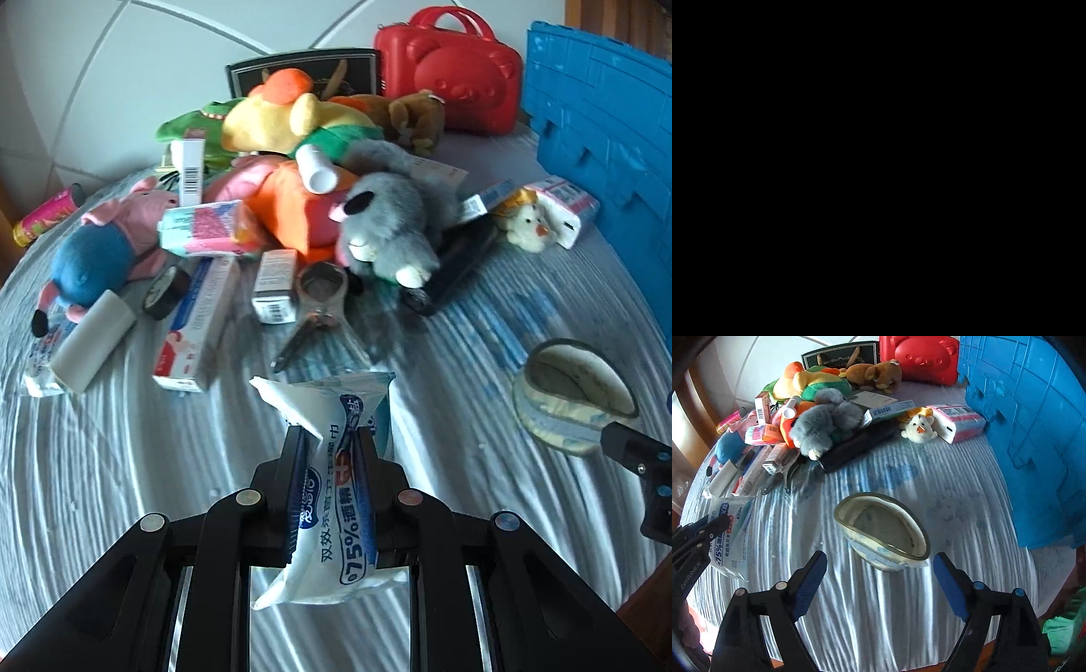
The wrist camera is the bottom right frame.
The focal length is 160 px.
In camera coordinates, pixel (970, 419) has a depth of 9 in.
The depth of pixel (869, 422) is 9 in.
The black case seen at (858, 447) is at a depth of 10 in.
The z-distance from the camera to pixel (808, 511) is 9 in.
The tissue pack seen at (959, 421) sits 9 in from the camera.
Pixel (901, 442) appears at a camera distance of 11 in.
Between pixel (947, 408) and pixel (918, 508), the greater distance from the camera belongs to pixel (947, 408).
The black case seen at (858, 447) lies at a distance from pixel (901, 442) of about 3 in.
